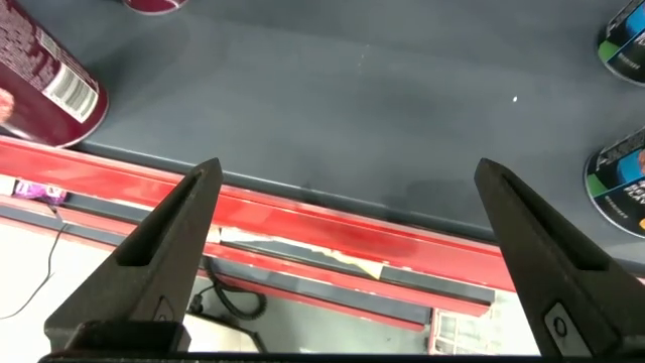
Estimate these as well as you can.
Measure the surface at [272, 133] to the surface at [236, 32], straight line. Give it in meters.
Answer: 0.105 meters
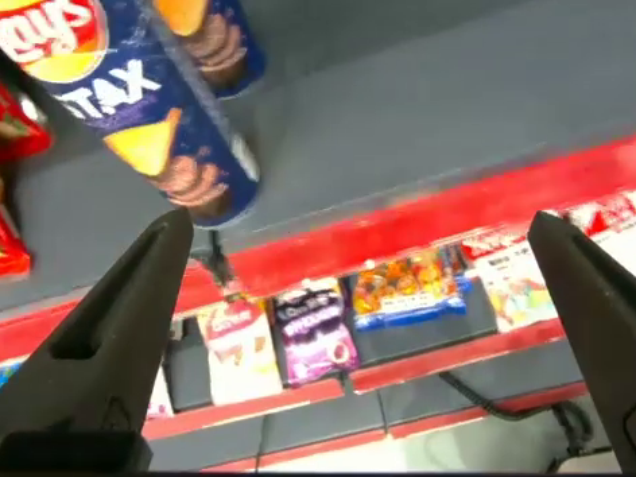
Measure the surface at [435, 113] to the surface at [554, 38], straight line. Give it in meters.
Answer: 0.106 meters
